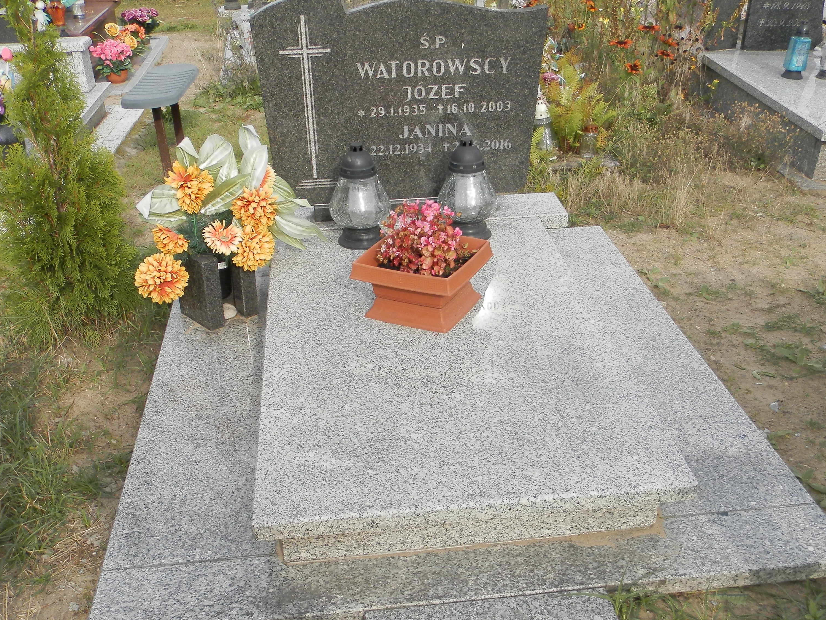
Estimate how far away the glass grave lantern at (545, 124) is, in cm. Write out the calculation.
Opposite edges: (539, 91), (546, 150)
True size ≈ 29.4 cm
Size in the image = √((546 − 539)² + (150 − 91)²) = 59 px
Focal length ≈ 910 px
Depth = focal length × true size ÷ size in the image = 910 × 29.4 ÷ 59 = 453.5 cm
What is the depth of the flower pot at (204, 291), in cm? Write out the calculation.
Opposite edges: (201, 254), (209, 330)
True size ≈ 24.9 cm
Size in the image = √((209 − 201)² + (330 − 254)²) = 76 px
Depth = focal length × true size ÷ size in the image = 910 × 24.9 ÷ 76 = 298.1 cm
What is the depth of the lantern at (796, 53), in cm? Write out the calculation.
Opposite edges: (805, 21), (791, 79)
True size ≈ 32.2 cm
Size in the image = √((805 − 791)² + (79 − 21)²) = 60 px
Depth = focal length × true size ÷ size in the image = 910 × 32.2 ÷ 60 = 488.4 cm
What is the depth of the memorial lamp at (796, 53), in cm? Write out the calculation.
Opposite edges: (804, 21), (791, 79)
True size ≈ 32.1 cm
Size in the image = √((804 − 791)² + (79 − 21)²) = 59 px
Depth = focal length × true size ÷ size in the image = 910 × 32.1 ÷ 59 = 495.1 cm
